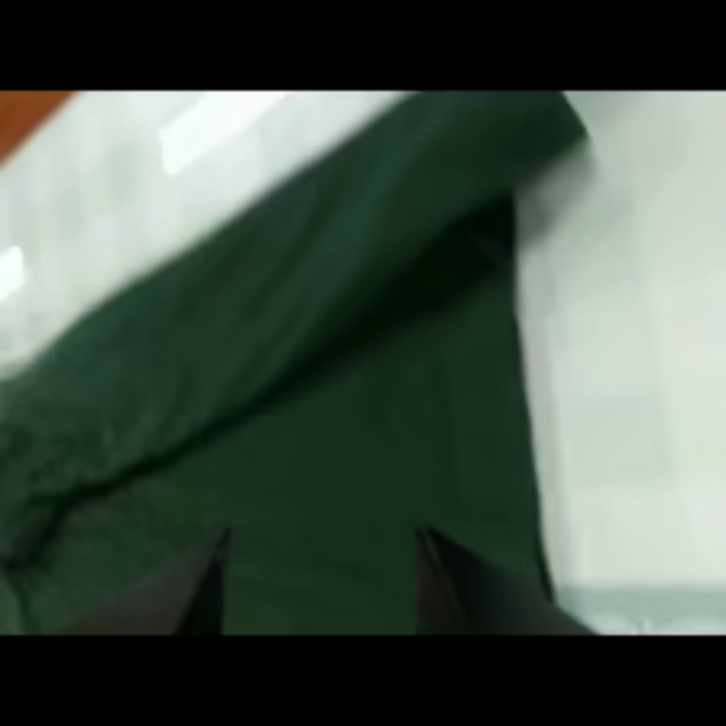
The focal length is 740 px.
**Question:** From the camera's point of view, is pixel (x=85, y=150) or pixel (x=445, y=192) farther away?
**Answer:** pixel (x=85, y=150)

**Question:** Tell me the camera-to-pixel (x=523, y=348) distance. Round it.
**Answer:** 32cm

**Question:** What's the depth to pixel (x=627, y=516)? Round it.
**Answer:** 29cm

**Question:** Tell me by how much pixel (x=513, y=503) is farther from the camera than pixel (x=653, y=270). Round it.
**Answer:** 4cm

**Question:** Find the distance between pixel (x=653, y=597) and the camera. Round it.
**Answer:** 29cm

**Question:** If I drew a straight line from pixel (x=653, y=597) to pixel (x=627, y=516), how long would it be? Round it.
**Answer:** 3cm

